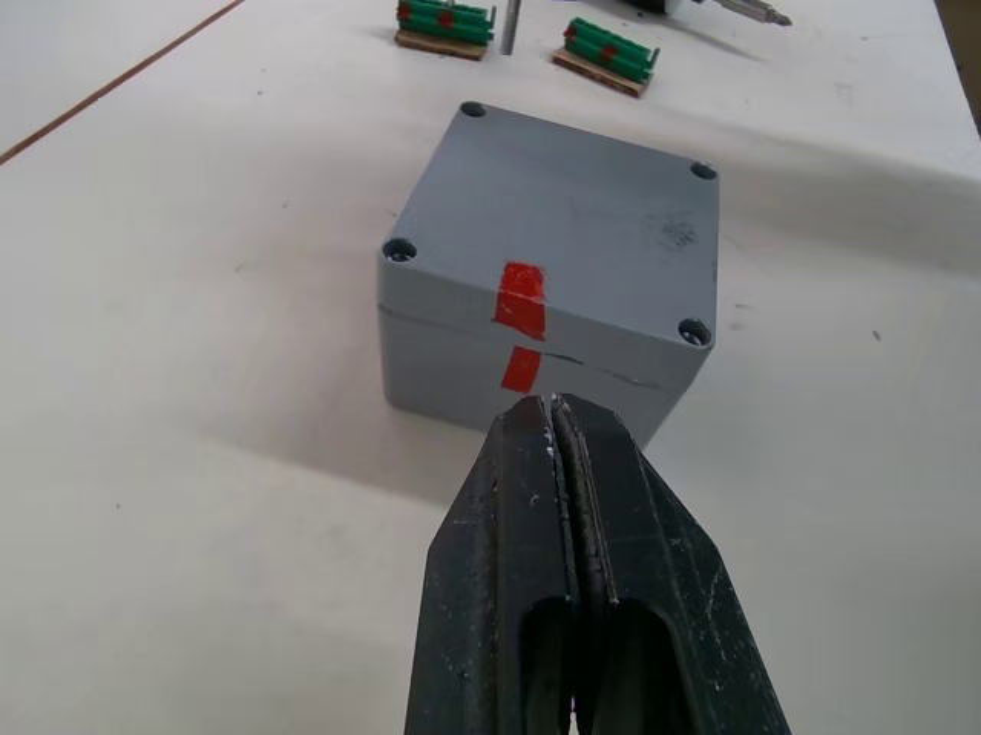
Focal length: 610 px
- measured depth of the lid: 0.15m.
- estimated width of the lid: 0.07m.
